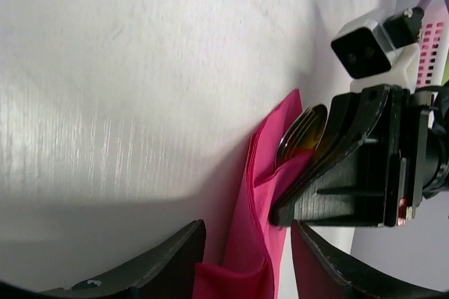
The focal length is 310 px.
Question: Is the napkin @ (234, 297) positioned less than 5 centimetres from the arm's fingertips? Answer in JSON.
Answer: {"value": true}

